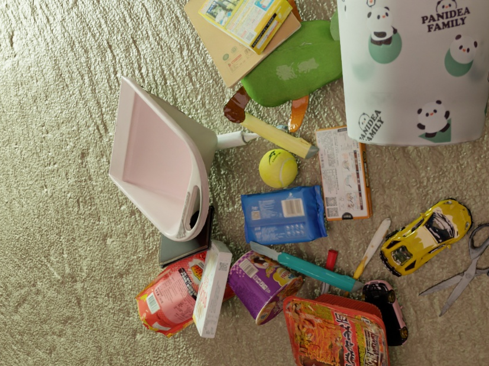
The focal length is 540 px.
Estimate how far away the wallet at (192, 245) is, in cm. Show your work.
Opposite edges: (213, 205), (161, 267)
Real size parallel to the image plane: about 15.0 cm
Apparent size = sqrt((213 - 161)^2 + (267 - 205)^2) = 81 px
Distance = focal length * real size / apparent size = 540 * 15.0 / 81 = 100.0 cm
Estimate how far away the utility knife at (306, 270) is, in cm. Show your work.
Opposite edges: (250, 246), (361, 287)
Real size parallel to the image plane: about 20.1 cm
Apparent size = sqrt((361 - 250)^2 + (287 - 246)^2) = 118 px
Distance = focal length * real size / apparent size = 540 * 20.1 / 118 = 92.0 cm
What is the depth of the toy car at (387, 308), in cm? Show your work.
Opposite edges: (371, 280), (404, 342)
Real size parallel to the image plane: about 11.7 cm
Apparent size = sqrt((404 - 371)^2 + (342 - 280)^2) = 70 px
Distance = focal length * real size / apparent size = 540 * 11.7 / 70 = 90.3 cm
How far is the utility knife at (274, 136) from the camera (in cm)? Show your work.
Opposite edges: (244, 119), (315, 154)
Real size parallel to the image plane: about 13.2 cm
Apparent size = sqrt((315 - 244)^2 + (154 - 119)^2) = 79 px
Distance = focal length * real size / apparent size = 540 * 13.2 / 79 = 90.2 cm
